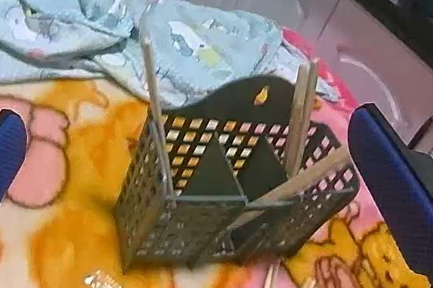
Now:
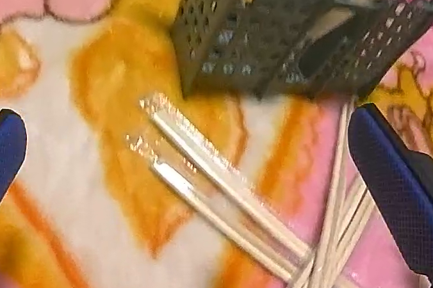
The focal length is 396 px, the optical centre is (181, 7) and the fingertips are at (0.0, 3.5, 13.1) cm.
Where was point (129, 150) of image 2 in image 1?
out of view
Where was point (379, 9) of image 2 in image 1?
[291, 204]
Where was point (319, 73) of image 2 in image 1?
[245, 245]
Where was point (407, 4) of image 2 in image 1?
[321, 192]
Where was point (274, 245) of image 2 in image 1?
out of view
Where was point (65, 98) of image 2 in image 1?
[24, 275]
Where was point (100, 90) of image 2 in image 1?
[53, 269]
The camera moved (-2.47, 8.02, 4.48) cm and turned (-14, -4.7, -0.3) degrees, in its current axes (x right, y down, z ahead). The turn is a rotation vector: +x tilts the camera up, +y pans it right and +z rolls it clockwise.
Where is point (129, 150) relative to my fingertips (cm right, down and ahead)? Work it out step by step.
Match in image 1: out of view, so can't triangulate
Depth ≈ 21.6 cm
Right of the camera ≈ -3.0 cm
Down from the camera ≈ 8.2 cm
Offset = (right, down, depth) - fingertips = (-3.0, 8.2, 21.6) - (0.0, 3.5, 13.1) = (-3.0, 4.7, 8.5) cm
Between the fingers? no
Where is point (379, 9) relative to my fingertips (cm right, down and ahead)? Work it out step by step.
Match in image 1: (291, 204)
Lens distortion: too large to triangulate
Depth ≈ 23.6 cm
Right of the camera ≈ 12.9 cm
Down from the camera ≈ 0.1 cm
Offset = (right, down, depth) - fingertips = (12.9, 0.1, 23.6) - (0.0, 3.5, 13.1) = (12.9, -3.4, 10.5) cm
Between the fingers? no
